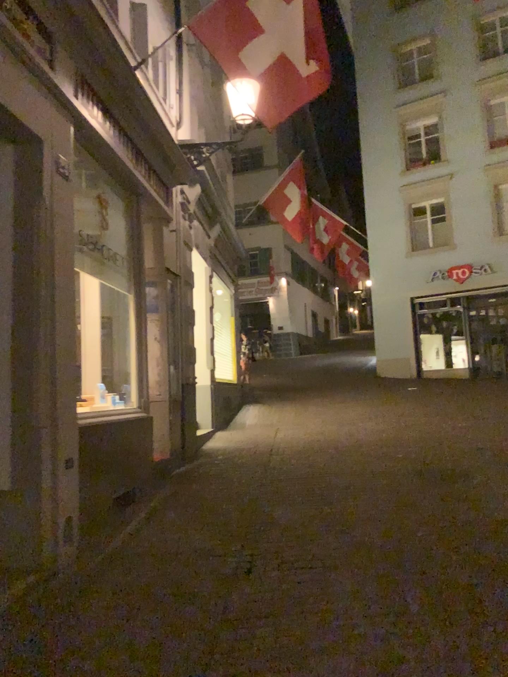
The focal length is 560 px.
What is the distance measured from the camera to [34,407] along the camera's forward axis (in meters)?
3.90

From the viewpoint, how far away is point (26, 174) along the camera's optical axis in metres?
4.07

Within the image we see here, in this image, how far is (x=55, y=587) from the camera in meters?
3.53

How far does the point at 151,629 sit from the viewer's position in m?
3.07

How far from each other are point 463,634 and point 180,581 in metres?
1.73

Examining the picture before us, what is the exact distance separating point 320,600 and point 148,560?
1329 mm

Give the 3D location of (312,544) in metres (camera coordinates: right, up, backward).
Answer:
(0.44, -1.58, -4.16)

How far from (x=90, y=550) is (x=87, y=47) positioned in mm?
3883

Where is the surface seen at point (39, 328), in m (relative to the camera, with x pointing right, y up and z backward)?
(-1.51, 0.02, -3.97)

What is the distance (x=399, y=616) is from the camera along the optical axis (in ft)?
10.0

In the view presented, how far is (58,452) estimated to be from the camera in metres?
3.92

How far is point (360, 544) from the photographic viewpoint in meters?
4.08

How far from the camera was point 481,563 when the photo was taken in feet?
12.1

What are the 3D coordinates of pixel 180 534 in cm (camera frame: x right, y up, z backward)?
(-58, -162, -448)

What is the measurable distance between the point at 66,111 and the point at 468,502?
4602mm

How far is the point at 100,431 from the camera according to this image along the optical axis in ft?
15.5
